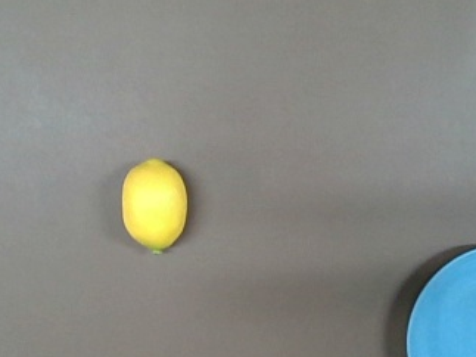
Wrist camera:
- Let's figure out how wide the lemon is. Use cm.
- 6.0 cm
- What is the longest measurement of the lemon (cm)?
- 9.0 cm
